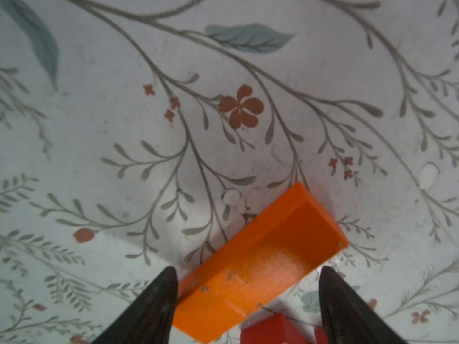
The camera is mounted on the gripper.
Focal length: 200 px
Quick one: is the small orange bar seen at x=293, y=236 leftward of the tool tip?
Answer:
no
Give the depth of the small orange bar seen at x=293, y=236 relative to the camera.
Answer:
7.8 centimetres
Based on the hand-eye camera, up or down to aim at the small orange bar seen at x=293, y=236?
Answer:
up
